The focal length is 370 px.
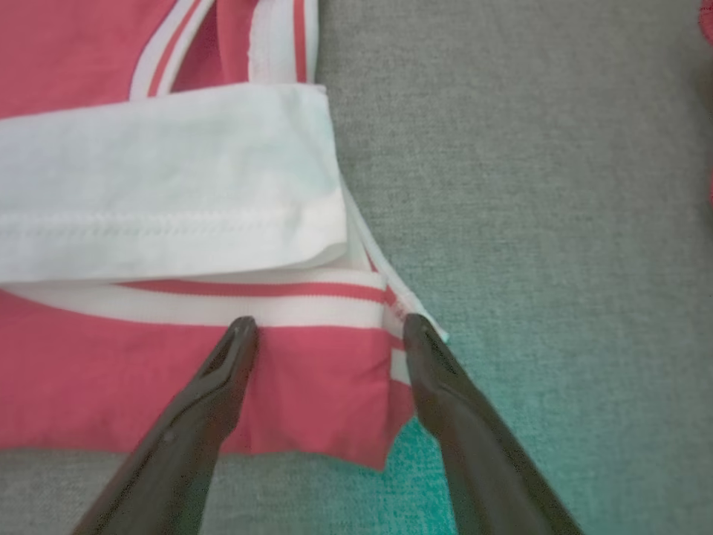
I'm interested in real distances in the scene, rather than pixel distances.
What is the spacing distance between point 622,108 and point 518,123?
37 millimetres

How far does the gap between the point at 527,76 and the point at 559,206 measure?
0.047 meters

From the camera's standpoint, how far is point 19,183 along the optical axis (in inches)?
3.55

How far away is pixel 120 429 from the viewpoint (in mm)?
88

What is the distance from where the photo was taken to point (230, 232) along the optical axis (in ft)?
0.314

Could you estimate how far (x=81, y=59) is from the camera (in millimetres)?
119

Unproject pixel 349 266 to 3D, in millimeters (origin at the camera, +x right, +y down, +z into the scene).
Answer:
(-2, 0, 101)

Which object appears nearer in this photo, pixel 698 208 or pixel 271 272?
pixel 271 272

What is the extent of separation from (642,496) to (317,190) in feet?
0.397

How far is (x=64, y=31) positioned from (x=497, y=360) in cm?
18.0

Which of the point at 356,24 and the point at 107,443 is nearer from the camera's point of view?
the point at 107,443

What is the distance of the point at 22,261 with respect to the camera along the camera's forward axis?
88mm

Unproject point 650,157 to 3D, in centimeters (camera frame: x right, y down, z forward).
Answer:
(9.3, -3.5, 12.4)

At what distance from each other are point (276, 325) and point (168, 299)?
1.23 inches

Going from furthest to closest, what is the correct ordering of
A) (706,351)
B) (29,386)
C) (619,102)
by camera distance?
1. (619,102)
2. (706,351)
3. (29,386)

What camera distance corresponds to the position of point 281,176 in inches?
3.88

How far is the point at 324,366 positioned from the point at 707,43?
0.179 meters

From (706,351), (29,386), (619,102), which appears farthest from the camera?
(619,102)

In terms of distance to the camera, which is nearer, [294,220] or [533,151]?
[294,220]

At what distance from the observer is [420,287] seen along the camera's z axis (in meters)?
0.106

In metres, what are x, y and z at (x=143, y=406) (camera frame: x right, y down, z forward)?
(-0.056, 0.037, 0.089)

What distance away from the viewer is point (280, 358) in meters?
0.093

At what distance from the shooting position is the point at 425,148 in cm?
11.8
